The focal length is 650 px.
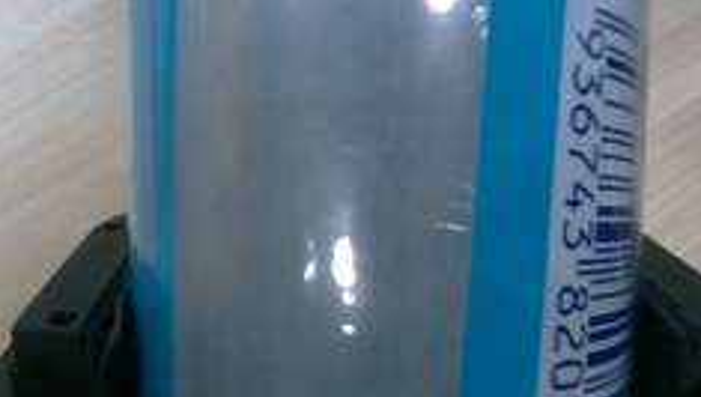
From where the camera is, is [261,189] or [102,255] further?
[102,255]

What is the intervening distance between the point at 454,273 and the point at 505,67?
0.064ft

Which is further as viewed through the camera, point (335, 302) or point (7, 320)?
point (7, 320)

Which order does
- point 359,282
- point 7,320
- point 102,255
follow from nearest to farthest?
point 359,282
point 102,255
point 7,320

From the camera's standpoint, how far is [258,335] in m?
0.062

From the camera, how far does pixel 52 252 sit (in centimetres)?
17.1

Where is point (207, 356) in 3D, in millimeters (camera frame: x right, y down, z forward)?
(-14, 16, 64)

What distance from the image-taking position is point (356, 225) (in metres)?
0.060

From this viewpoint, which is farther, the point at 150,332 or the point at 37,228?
the point at 37,228

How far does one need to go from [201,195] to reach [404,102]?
0.021 m

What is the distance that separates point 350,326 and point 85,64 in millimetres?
138

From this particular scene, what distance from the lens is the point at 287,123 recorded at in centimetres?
5.9

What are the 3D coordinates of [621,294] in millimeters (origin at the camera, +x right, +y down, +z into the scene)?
(29, 10, 72)

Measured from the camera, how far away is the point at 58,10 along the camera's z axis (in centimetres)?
16.4

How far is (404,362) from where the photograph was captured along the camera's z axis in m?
0.061

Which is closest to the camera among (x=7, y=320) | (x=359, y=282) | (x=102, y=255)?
(x=359, y=282)

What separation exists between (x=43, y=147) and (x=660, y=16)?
20.7cm

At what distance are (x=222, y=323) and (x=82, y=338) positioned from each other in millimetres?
15

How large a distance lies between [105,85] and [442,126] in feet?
0.447

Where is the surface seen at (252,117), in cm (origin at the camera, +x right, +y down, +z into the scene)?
(-0.9, -0.7, 6.0)

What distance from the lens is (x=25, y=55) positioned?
0.163 m

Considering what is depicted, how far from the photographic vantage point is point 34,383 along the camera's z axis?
0.213 feet

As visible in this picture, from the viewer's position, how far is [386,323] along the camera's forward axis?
6.0 centimetres
